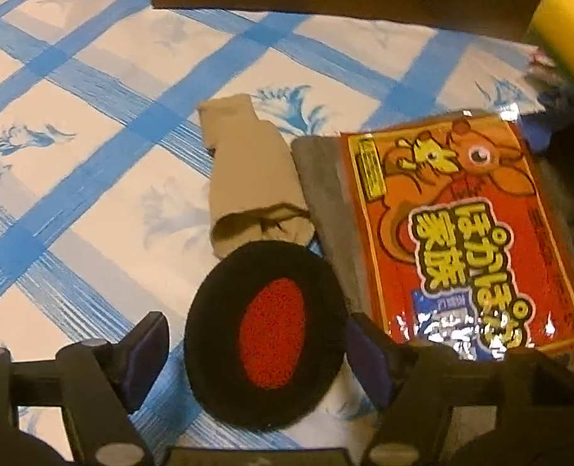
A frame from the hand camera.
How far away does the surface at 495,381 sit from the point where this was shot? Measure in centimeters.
8.6 centimeters
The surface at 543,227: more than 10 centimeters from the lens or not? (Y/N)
Y
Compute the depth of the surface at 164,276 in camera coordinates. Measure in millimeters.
215 millimeters
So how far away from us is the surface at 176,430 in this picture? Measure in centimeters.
17.9 centimeters
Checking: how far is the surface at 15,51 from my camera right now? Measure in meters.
0.299 meters
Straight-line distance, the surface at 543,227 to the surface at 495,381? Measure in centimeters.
15.2 centimeters
